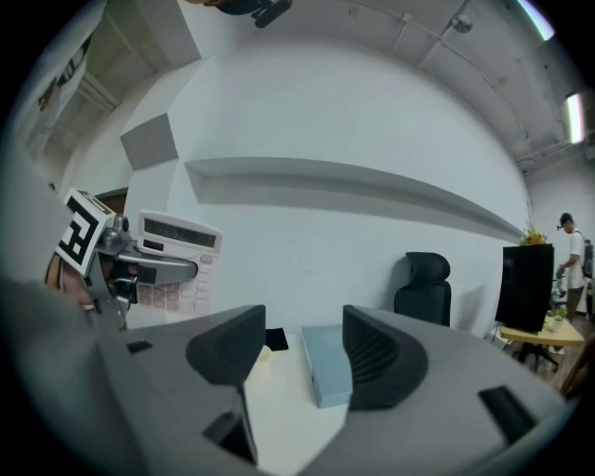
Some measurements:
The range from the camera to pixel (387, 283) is 656 millimeters.
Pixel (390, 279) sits 659 millimeters from the camera.
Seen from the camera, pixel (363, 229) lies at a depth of 667 millimeters.
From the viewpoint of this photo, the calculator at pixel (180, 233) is 139 millimeters away.
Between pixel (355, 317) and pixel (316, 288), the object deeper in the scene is pixel (316, 288).
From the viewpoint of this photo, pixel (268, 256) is 624 millimeters away.
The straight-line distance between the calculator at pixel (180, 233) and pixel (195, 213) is 608 millimeters.
